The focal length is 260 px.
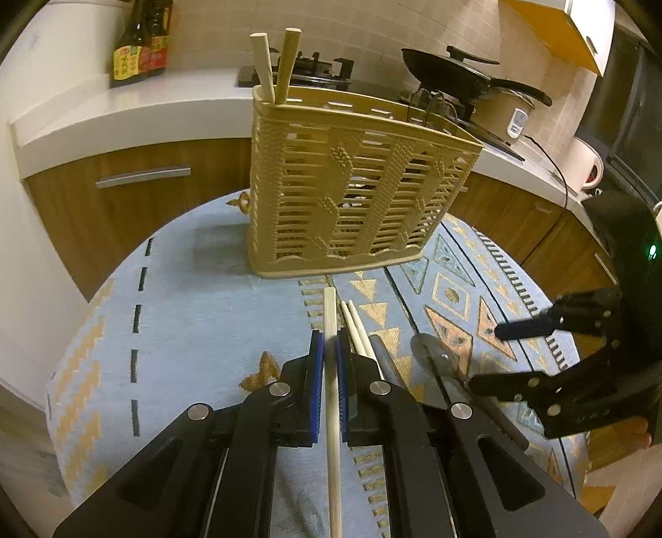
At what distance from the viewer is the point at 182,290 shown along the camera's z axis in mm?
198

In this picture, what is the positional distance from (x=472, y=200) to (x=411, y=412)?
55.3cm

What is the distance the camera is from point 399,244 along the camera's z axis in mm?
249

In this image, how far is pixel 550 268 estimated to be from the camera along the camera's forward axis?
2.638ft

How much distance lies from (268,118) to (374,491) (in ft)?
0.78

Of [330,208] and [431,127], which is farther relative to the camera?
[431,127]

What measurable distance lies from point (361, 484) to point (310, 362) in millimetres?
116

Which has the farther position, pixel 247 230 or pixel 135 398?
pixel 247 230

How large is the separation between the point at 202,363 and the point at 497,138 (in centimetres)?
112.8

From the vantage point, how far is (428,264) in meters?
0.28

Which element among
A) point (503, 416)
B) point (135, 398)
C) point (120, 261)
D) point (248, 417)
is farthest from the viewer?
point (120, 261)

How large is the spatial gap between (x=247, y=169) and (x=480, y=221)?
0.55 m

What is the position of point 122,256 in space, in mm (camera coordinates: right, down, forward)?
(-350, -23, 336)

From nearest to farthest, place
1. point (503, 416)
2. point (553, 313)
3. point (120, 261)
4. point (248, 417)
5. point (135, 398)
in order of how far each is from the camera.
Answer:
1. point (248, 417)
2. point (135, 398)
3. point (553, 313)
4. point (503, 416)
5. point (120, 261)

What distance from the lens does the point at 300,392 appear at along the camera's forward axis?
0.260 feet

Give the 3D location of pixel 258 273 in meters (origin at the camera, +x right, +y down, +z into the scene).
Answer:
(-0.063, 0.003, 0.223)

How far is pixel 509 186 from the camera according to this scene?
0.49 metres

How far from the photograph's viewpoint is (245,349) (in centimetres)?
17.9

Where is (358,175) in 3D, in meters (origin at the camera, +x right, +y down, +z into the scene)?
(0.019, -0.063, 0.169)

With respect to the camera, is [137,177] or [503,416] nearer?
[503,416]

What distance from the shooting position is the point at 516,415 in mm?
175

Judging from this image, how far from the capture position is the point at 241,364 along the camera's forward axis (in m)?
0.17

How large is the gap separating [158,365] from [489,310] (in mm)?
328
